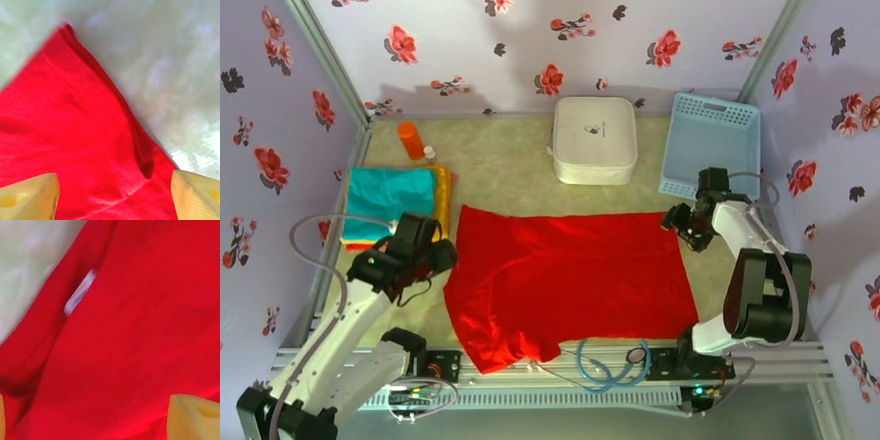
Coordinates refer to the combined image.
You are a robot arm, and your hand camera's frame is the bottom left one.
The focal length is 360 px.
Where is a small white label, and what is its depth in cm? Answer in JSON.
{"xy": [79, 292], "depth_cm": 20.1}
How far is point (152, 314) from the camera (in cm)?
21.1
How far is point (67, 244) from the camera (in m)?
0.21
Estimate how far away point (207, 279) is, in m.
0.22
